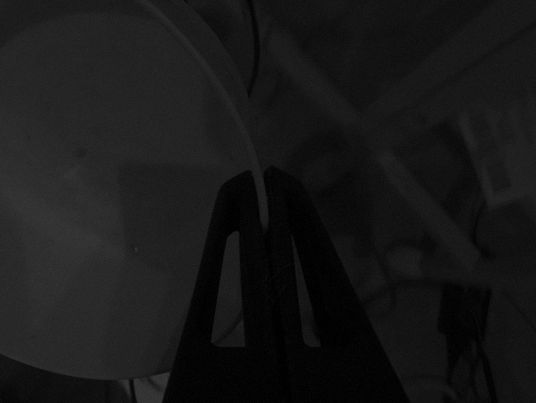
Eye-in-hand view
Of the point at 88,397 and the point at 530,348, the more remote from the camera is the point at 530,348.
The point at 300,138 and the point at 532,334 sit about 436mm from each other.
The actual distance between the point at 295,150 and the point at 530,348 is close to 440mm.
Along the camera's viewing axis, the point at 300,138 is 696mm out.
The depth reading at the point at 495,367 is 736mm.
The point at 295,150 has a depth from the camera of 695mm.
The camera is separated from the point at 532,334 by 753mm.
